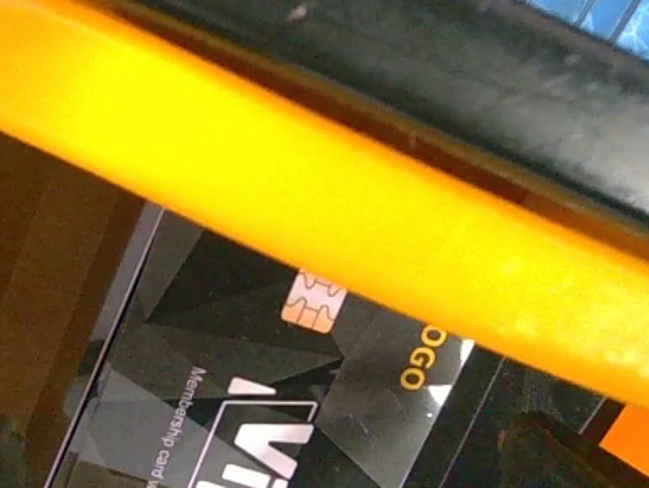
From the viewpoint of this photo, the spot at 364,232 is 0.047 metres away.
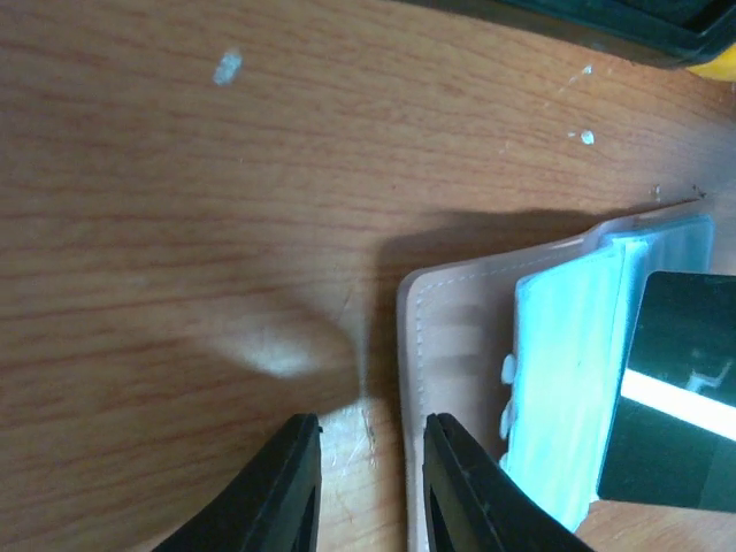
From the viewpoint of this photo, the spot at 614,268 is 0.130 metres away.
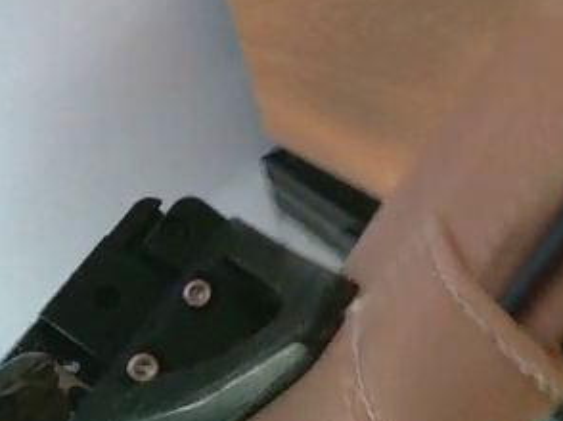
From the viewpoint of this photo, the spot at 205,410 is 0.146 metres away.
